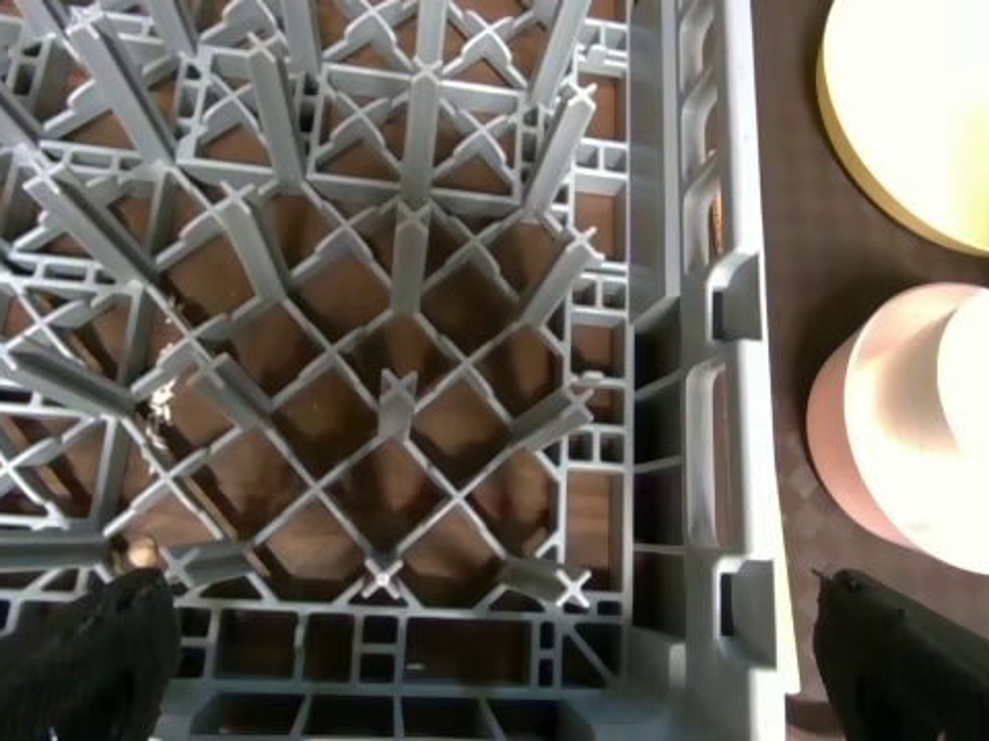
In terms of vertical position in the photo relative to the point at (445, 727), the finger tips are further up.
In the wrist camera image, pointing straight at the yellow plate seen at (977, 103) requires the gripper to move up.
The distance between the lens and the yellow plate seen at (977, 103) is 360 mm.
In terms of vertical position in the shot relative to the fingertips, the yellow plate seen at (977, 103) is further up.
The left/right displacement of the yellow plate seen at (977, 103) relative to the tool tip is 264 mm right.
